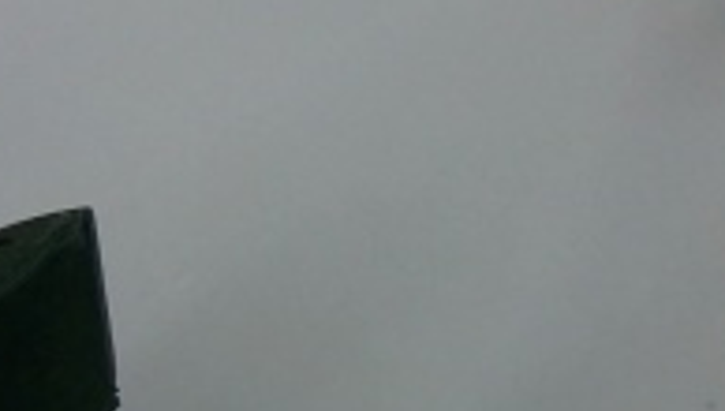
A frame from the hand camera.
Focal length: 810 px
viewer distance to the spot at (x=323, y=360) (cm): 21.7
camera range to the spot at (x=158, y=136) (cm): 28.2
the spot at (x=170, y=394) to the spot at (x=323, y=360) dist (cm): 4.0
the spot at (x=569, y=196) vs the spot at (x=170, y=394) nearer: spot at (x=170, y=394)
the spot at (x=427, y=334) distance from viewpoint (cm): 21.9
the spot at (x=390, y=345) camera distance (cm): 21.7
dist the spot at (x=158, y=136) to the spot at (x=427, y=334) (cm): 12.2
